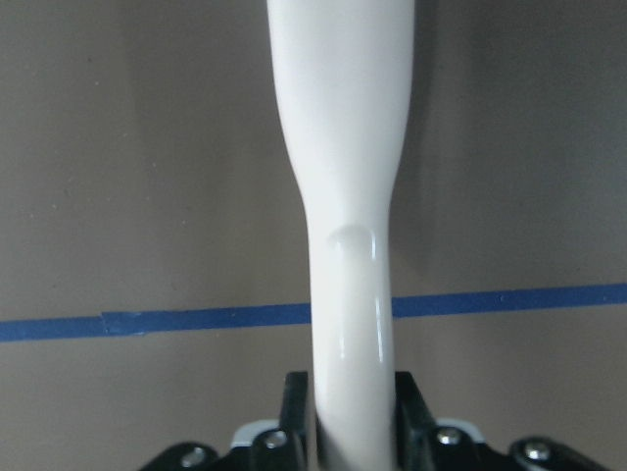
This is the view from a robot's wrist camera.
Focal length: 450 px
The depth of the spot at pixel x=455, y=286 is 19.6cm.
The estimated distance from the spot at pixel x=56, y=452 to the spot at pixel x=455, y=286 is 20.0cm.
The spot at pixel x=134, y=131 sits 17.2cm from the camera.
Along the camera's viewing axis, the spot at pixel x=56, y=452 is 21.2cm out.
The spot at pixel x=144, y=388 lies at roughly 20.4cm from the camera.
